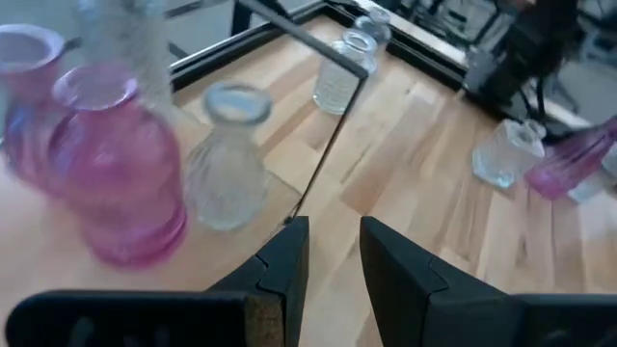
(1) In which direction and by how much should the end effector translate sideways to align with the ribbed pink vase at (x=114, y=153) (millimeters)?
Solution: Close to 109 millimeters left.
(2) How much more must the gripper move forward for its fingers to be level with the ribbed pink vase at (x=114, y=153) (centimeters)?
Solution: About 5.3 centimeters, forward only.
